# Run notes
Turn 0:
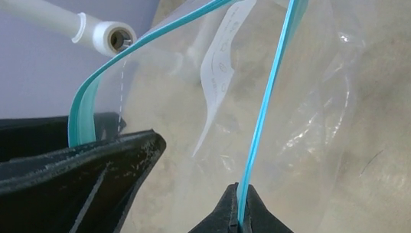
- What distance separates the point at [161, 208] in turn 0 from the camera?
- 19.3 inches
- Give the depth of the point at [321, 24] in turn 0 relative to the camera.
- 13.3 inches
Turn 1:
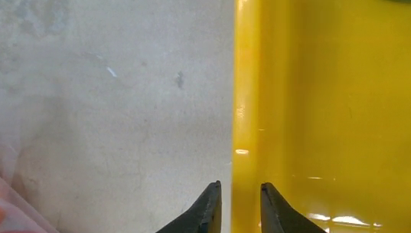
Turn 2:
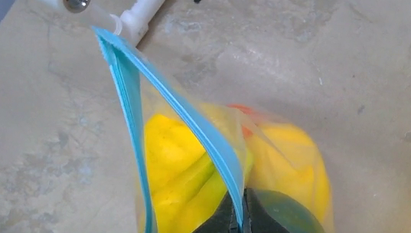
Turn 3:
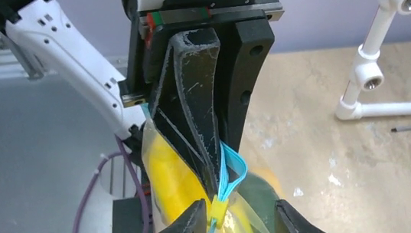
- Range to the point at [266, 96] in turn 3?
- 26.9 inches
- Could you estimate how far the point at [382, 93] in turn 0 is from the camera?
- 11.3 inches
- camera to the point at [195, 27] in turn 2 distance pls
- 16.5 inches
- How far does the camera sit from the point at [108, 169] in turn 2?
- 16.1 inches
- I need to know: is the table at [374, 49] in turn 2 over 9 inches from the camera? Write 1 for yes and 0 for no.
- 1
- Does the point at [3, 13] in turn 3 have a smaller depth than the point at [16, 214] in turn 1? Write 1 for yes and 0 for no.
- 0
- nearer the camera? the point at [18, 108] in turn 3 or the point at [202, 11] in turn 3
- the point at [202, 11] in turn 3
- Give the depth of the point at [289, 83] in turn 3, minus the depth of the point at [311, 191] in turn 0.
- 15.2 inches
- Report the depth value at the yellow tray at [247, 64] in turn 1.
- 5.7 inches
